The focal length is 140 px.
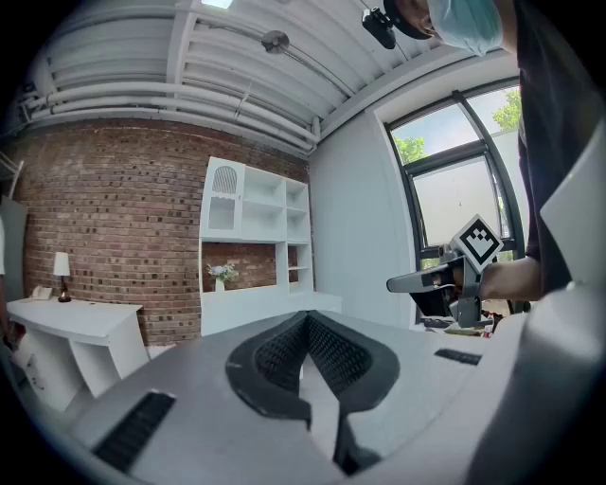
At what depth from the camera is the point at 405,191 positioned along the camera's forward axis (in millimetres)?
1236

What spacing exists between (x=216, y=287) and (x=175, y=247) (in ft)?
1.682

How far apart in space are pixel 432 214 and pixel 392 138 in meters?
0.984

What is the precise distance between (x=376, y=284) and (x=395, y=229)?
52.5 centimetres

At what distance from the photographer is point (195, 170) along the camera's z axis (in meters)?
1.158

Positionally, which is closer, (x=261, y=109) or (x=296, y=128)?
(x=261, y=109)

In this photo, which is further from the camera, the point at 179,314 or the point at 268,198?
the point at 268,198

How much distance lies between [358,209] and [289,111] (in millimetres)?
1658

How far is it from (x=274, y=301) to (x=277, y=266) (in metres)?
0.405

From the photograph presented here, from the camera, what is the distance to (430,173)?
108.6cm

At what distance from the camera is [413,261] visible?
42.30 inches

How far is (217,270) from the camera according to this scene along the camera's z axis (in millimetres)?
1019

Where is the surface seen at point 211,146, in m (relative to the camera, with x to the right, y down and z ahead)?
(-1.046, -1.052, 1.275)

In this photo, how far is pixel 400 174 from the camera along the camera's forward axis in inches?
48.24

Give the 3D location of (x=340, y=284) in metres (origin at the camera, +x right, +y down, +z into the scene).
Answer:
(0.396, 0.500, 1.518)

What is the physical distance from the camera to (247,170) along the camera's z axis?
4.026 ft

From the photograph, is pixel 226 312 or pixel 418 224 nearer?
pixel 226 312

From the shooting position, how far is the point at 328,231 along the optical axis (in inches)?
68.37

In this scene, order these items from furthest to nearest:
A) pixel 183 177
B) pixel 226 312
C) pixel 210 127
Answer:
pixel 210 127 > pixel 183 177 > pixel 226 312

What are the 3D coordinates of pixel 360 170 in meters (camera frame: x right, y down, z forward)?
(0.618, -0.774, 1.440)

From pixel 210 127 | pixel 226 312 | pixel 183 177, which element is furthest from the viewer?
pixel 210 127

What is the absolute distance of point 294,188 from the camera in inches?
64.65

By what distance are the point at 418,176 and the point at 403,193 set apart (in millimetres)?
317
